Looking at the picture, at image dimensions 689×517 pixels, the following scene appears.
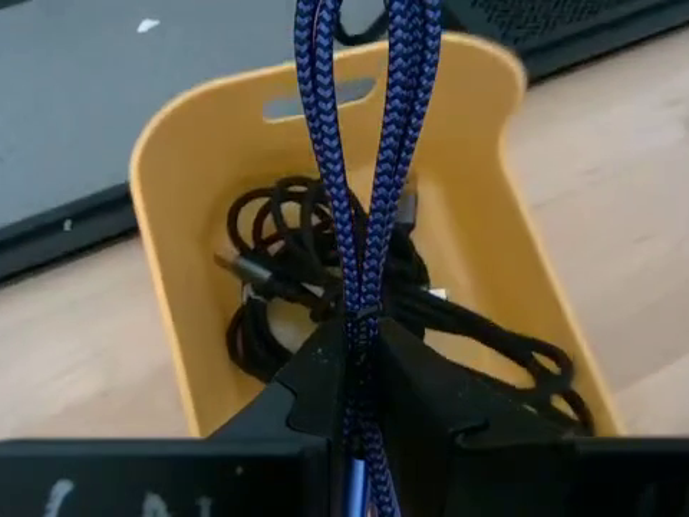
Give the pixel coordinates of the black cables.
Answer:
[279,259]

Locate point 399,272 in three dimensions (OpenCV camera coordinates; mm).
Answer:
(22, 5, 189)

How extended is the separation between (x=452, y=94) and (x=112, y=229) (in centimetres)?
15.5

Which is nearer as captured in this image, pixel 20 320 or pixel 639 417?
pixel 20 320

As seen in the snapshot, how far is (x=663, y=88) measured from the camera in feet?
0.873

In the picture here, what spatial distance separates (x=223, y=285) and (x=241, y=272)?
0.016m

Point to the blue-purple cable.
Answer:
(392,158)

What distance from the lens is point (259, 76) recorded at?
0.501ft

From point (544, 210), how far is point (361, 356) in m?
0.180

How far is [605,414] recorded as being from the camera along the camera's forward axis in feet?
0.554

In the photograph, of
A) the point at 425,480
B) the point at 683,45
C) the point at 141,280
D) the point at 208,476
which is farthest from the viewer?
the point at 683,45

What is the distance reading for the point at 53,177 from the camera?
21.9 cm

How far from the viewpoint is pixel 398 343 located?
0.088 meters

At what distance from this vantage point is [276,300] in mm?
198

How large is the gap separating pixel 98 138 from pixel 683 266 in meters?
0.301

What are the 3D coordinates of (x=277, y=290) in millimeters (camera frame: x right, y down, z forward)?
(-26, 12, 177)

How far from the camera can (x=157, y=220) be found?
14.5cm

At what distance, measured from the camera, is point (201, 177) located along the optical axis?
172 mm

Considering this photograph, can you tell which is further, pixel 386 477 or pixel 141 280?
pixel 141 280

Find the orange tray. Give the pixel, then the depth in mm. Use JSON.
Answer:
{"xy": [172, 187], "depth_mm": 159}
